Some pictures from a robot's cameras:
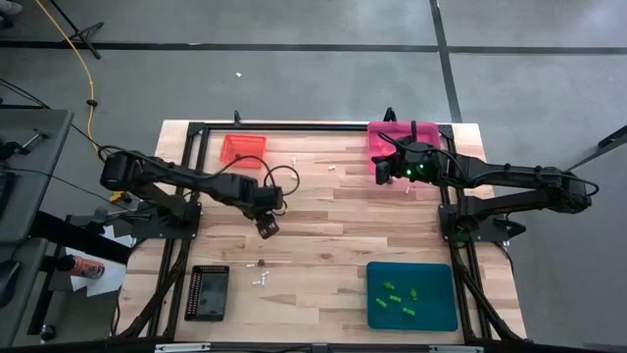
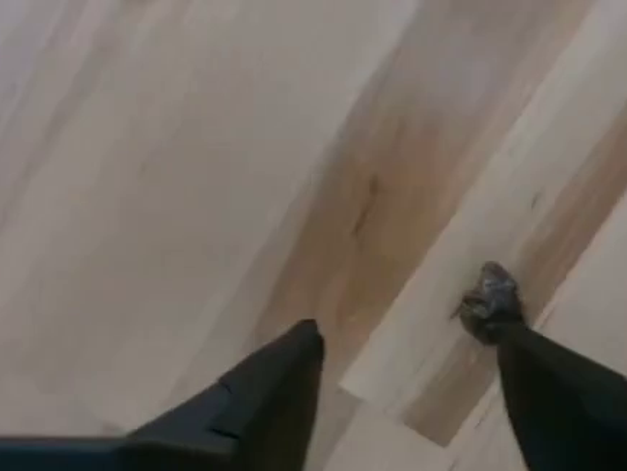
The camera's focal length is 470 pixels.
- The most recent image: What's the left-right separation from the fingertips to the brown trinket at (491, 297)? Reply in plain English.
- To line the gripper up with the brown trinket at (491, 297), it needs to move 2.8 centimetres right.
